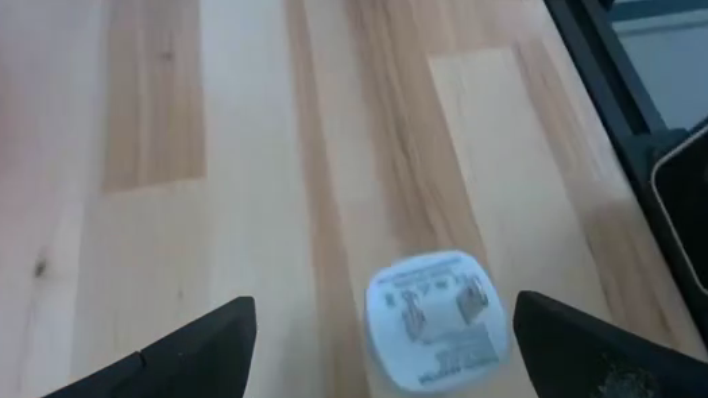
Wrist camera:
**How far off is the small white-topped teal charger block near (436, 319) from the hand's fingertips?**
My estimate: 1.7 centimeters.

